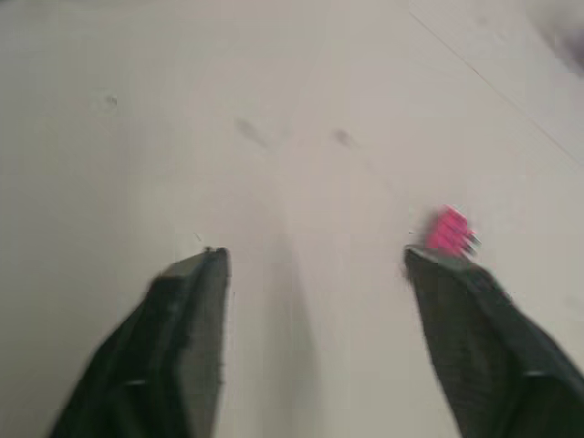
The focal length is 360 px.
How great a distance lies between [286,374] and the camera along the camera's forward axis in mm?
125

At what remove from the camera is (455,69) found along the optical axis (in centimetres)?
25.9

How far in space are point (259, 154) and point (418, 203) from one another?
0.084 metres

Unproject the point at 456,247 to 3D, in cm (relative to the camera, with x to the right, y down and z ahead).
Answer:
(7.5, 1.3, 16.7)

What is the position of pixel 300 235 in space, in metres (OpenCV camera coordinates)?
(0.003, 0.007, 0.155)

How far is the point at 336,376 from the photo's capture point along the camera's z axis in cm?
12.9

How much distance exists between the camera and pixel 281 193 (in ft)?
0.532

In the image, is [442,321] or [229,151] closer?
[442,321]

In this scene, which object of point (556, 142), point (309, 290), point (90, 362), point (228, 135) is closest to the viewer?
point (90, 362)

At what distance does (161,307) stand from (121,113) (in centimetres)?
12.0

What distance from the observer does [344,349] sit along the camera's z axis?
13.5cm

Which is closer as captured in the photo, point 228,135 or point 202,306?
point 202,306

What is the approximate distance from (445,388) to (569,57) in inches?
15.08

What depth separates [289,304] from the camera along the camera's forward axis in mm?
139

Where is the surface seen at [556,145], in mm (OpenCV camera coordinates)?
(186, -53, 256)

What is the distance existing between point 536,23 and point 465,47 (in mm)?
127

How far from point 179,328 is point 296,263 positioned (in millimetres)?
88

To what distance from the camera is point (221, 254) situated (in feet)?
0.313

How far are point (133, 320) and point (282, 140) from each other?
129mm

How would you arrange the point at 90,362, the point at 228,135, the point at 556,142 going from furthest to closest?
the point at 556,142, the point at 228,135, the point at 90,362

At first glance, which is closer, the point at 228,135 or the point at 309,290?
the point at 309,290

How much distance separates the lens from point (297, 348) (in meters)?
0.131

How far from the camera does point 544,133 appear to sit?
0.258m
